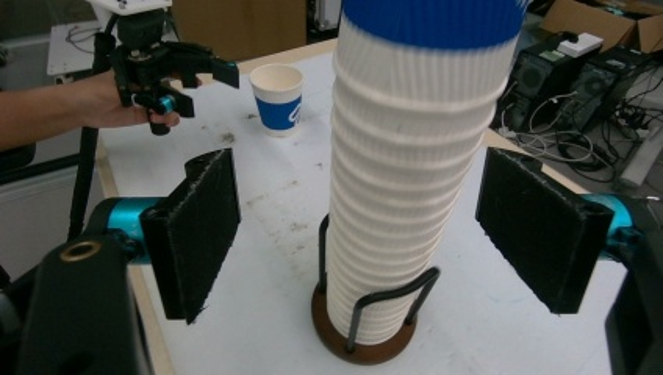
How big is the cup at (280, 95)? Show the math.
Real size ~ 10.6 cm
Edges: (272, 65), (291, 132)
Apparent size = sqrt((291 - 272)**2 + (132 - 65)**2) = 70 px
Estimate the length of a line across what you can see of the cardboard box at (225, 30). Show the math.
Real size ~ 73.5 cm
Edges: (179, 30), (305, 30)
Apparent size = 305 - 179 = 126 px
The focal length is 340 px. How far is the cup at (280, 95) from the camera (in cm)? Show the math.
Depth = focal length * real size / apparent size = 340 * 10.6 / 70 = 51.5 cm
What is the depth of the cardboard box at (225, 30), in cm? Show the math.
Depth = focal length * real size / apparent size = 340 * 73.5 / 126 = 198.3 cm
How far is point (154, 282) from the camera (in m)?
0.364
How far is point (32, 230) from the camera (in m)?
1.137
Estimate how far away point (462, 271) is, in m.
0.385
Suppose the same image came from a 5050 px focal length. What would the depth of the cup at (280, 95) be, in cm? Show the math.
Depth = focal length * real size / apparent size = 5050 * 10.6 / 70 = 764.7 cm
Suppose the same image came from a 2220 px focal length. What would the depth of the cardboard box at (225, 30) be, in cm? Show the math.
Depth = focal length * real size / apparent size = 2220 * 73.5 / 126 = 1295.0 cm
